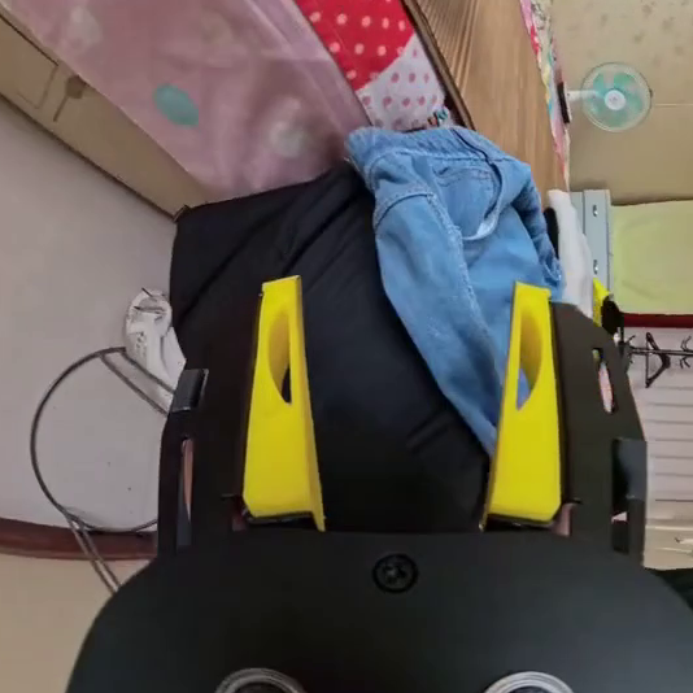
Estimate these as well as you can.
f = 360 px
| closer: pixel (162, 24) or pixel (689, 543) | pixel (162, 24) |
| depth to pixel (633, 21) | 85.0 centimeters |
| camera depth of pixel (641, 286) | 181.4 centimeters |
| estimated depth of pixel (600, 230) | 194.1 centimeters |
| camera-to-pixel (181, 571) distance | 5.5 centimeters |
